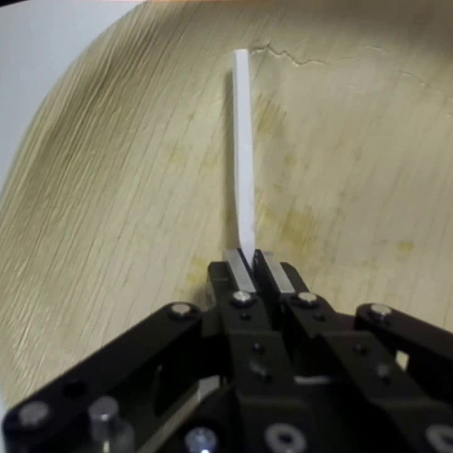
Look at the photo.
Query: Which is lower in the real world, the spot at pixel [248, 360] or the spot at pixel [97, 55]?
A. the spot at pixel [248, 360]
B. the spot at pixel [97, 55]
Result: B. the spot at pixel [97, 55]
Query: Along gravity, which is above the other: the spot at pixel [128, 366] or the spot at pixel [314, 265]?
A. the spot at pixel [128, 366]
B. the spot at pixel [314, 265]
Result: A. the spot at pixel [128, 366]
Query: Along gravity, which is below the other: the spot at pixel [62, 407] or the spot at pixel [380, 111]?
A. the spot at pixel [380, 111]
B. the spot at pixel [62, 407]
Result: A. the spot at pixel [380, 111]
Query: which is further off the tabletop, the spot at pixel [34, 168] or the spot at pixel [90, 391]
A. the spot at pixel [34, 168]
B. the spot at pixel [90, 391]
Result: B. the spot at pixel [90, 391]
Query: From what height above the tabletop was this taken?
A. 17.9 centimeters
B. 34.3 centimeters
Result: A. 17.9 centimeters
